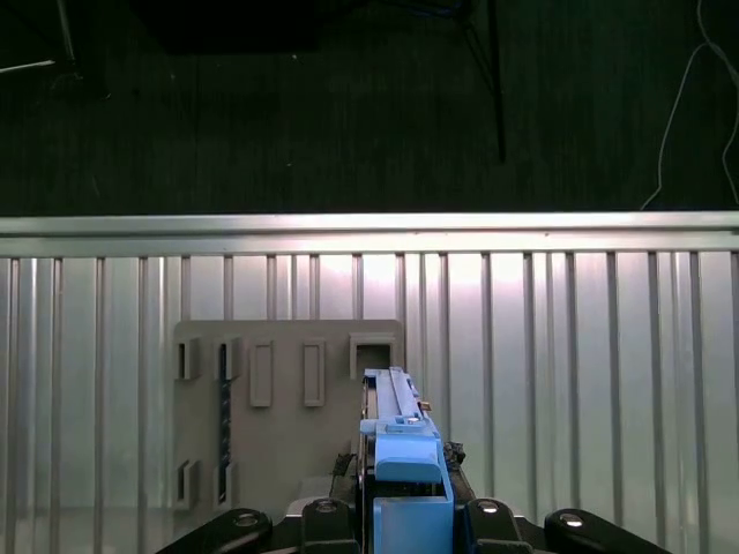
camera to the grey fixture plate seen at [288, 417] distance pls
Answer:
404 millimeters.
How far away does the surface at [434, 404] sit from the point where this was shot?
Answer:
416 millimeters.
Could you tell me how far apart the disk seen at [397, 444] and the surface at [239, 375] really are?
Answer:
~308 millimeters
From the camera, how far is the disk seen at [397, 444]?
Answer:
Close to 124 millimeters.
